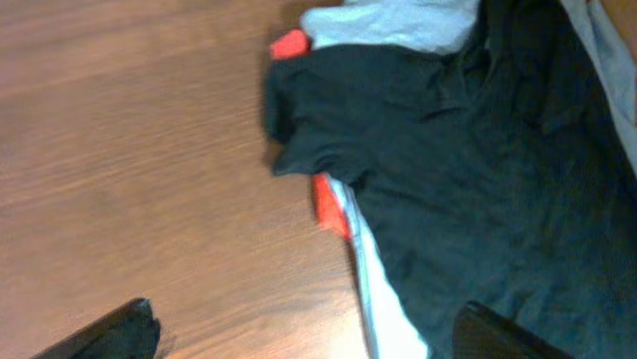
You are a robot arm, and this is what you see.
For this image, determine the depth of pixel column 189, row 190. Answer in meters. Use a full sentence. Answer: Along the camera's viewing axis, pixel column 189, row 190 is 0.344 meters out.
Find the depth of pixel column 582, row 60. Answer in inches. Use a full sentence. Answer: Looking through the camera, pixel column 582, row 60 is about 16.9 inches away.
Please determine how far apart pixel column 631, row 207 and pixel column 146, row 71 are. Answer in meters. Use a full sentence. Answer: As the crow flies, pixel column 631, row 207 to pixel column 146, row 71 is 0.539 meters.
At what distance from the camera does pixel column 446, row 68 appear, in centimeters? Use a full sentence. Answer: Relative to the camera, pixel column 446, row 68 sits at a depth of 39.5 centimeters.
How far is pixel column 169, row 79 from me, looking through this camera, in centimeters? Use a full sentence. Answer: The distance from the camera to pixel column 169, row 79 is 35.5 centimeters.
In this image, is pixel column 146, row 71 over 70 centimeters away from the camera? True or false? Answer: False
